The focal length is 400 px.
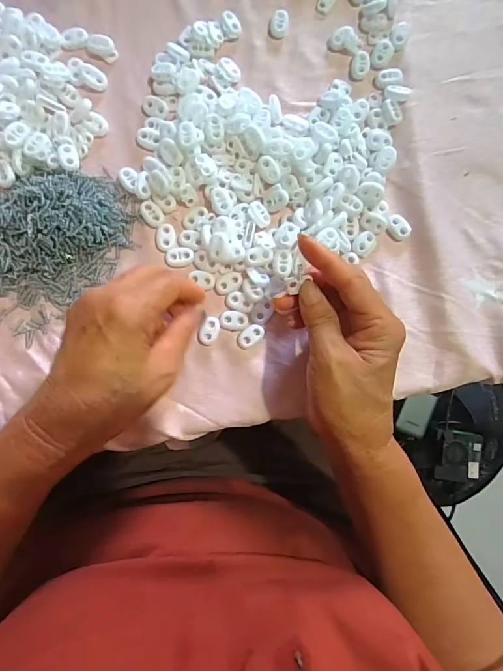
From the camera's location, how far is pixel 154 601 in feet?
0.753

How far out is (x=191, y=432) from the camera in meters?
0.316

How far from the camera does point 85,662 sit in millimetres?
190

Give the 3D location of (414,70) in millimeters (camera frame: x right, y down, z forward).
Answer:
(140, -229, 342)

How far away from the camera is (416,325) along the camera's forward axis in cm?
32.7

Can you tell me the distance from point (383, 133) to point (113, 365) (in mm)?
285

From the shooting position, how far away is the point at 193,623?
0.216 meters

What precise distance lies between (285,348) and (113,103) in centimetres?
25.0

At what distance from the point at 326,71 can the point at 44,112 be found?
0.776ft

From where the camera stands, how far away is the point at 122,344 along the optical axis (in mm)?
234

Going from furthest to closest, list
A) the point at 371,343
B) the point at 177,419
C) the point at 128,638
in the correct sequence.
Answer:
1. the point at 177,419
2. the point at 371,343
3. the point at 128,638

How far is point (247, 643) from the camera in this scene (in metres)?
0.206

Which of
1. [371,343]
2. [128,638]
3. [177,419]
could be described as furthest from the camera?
[177,419]

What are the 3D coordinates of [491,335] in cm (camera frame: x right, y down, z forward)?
(19.8, 0.0, 32.8)

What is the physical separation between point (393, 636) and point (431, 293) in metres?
0.236

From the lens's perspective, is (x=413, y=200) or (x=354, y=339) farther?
(x=413, y=200)

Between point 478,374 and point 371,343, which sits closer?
point 371,343

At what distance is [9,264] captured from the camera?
0.308 metres

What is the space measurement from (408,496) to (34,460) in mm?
238

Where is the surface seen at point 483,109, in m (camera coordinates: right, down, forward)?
(0.200, -0.195, 0.342)

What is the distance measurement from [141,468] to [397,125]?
40.4cm

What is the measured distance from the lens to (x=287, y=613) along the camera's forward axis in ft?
0.738

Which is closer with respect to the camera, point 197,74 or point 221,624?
point 221,624
